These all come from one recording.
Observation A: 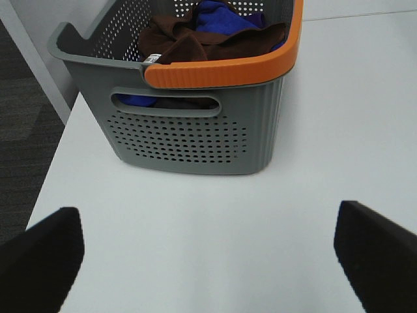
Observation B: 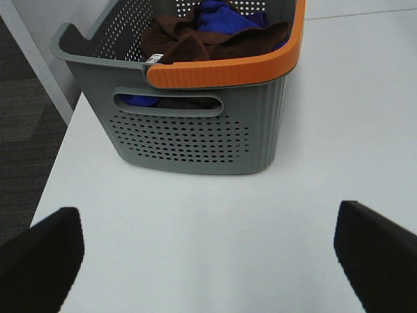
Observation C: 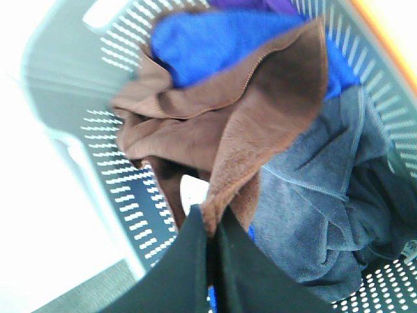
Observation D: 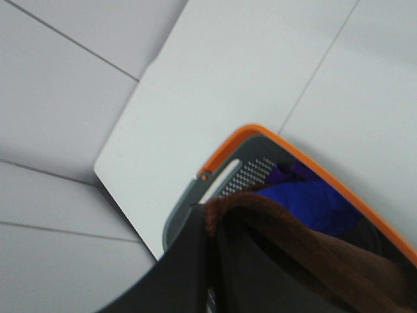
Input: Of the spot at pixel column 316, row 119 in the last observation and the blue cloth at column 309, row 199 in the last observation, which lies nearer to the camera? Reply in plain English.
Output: Comparing the spot at pixel column 316, row 119 in the last observation and the blue cloth at column 309, row 199 in the last observation, the smaller distance from the camera belongs to the blue cloth at column 309, row 199 in the last observation.
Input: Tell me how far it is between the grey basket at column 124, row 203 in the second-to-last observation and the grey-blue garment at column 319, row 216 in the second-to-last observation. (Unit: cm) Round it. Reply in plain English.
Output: The estimated distance from the grey-blue garment at column 319, row 216 in the second-to-last observation to the grey basket at column 124, row 203 in the second-to-last observation is 20 centimetres.
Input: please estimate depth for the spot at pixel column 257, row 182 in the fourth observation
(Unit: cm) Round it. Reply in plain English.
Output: In camera coordinates, the spot at pixel column 257, row 182 in the fourth observation has a depth of 61 centimetres.
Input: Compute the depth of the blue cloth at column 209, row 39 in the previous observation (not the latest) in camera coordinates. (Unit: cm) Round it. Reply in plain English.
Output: The z-distance from the camera to the blue cloth at column 209, row 39 in the previous observation (not the latest) is 37 centimetres.
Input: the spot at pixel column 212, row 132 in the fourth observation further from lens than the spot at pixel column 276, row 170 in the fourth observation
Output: Yes.
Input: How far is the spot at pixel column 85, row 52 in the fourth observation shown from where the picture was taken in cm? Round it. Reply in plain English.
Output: Measured from the camera, the spot at pixel column 85, row 52 in the fourth observation shown is 98 centimetres away.
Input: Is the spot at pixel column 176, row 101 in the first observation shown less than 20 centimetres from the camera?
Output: No.
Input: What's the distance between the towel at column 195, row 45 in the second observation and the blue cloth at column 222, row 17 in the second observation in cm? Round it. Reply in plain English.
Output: The estimated distance from the blue cloth at column 222, row 17 in the second observation to the towel at column 195, row 45 in the second observation is 16 centimetres.
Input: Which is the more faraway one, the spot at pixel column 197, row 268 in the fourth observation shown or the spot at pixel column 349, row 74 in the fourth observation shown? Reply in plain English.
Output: Checking the spot at pixel column 197, row 268 in the fourth observation shown against the spot at pixel column 349, row 74 in the fourth observation shown, the farther from the camera turns out to be the spot at pixel column 349, row 74 in the fourth observation shown.
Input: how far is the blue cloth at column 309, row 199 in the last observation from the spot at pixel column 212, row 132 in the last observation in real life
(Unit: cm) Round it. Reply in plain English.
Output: Going straight from the spot at pixel column 212, row 132 in the last observation to the blue cloth at column 309, row 199 in the last observation covers 34 centimetres.
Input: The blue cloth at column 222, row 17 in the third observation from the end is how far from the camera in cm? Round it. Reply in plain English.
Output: The range from the camera to the blue cloth at column 222, row 17 in the third observation from the end is 60 centimetres.
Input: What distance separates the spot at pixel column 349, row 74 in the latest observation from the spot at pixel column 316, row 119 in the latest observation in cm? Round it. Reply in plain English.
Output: The distance of the spot at pixel column 349, row 74 in the latest observation from the spot at pixel column 316, row 119 in the latest observation is about 10 centimetres.
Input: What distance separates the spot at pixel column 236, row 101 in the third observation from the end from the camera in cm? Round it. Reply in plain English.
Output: The camera is separated from the spot at pixel column 236, row 101 in the third observation from the end by 32 centimetres.
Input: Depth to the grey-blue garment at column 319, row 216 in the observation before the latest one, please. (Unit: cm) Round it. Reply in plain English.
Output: The grey-blue garment at column 319, row 216 in the observation before the latest one is at a depth of 33 centimetres.
